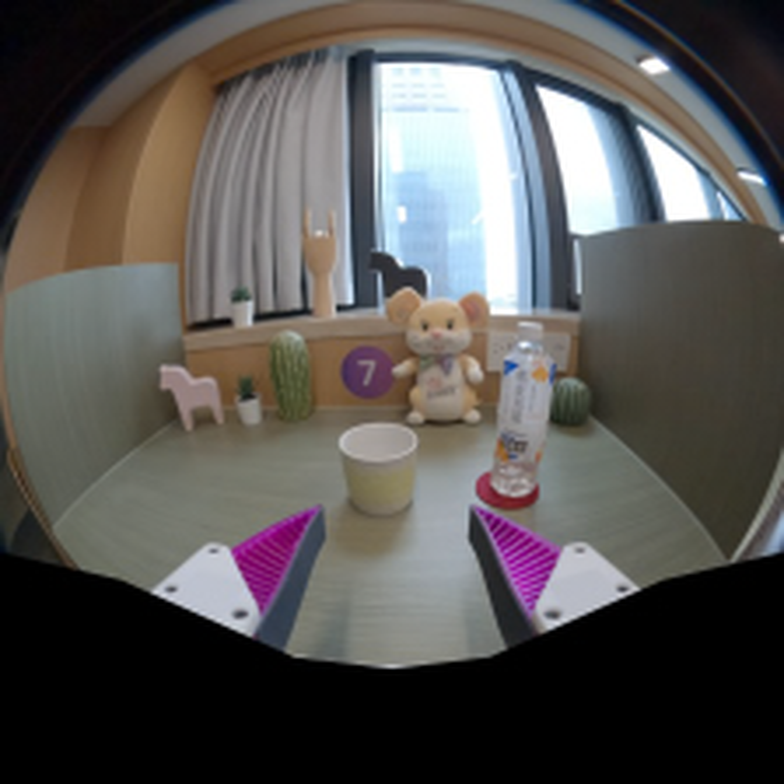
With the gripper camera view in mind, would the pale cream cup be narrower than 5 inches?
Yes.
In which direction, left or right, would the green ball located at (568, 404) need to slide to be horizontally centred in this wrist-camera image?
Left.
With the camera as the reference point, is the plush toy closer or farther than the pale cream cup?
Farther.
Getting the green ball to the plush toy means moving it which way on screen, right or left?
Left.
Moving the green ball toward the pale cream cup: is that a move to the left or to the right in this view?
Left.
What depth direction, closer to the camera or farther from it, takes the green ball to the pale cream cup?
Closer.
